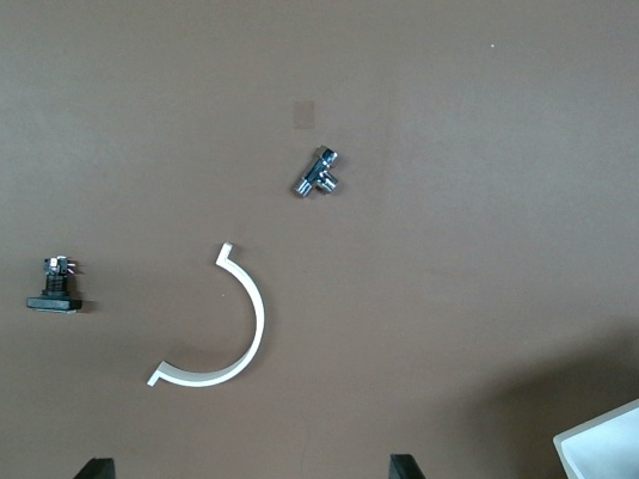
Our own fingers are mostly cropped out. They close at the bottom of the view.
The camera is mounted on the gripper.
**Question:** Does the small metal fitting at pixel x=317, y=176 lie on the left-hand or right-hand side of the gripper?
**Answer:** Right.

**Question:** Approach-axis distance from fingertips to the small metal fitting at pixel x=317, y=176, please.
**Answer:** 36.3 centimeters.

